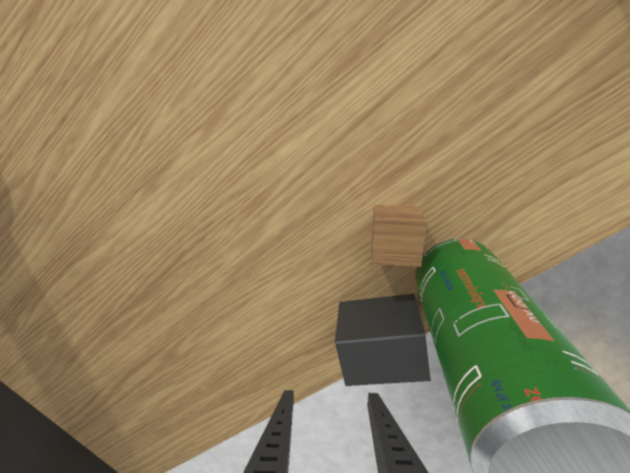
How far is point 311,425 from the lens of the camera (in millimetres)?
1609

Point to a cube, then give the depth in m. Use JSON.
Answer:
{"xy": [398, 236], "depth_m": 0.192}

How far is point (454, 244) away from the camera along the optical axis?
0.205m

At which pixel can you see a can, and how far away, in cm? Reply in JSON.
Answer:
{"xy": [516, 371], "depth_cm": 11.1}

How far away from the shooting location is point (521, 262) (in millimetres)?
218

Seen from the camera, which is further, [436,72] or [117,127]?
[117,127]

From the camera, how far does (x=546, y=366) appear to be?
11.0 cm

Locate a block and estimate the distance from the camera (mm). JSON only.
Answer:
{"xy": [381, 341], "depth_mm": 199}

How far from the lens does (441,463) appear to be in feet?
5.219

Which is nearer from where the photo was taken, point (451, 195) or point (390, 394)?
point (451, 195)

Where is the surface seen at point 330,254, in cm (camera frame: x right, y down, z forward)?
(1.1, 1.3, 23.4)

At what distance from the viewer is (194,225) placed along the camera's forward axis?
9.40 inches

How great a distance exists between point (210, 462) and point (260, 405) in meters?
1.941

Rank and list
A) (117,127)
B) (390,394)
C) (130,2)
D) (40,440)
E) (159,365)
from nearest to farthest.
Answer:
(130,2), (117,127), (159,365), (40,440), (390,394)

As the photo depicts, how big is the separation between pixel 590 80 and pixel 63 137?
32.3 cm

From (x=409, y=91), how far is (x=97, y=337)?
1.041ft

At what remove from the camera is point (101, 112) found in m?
0.217

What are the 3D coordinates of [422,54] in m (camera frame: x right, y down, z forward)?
(0.059, -0.099, 0.182)

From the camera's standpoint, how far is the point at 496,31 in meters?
0.173

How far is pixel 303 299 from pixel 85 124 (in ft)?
0.628
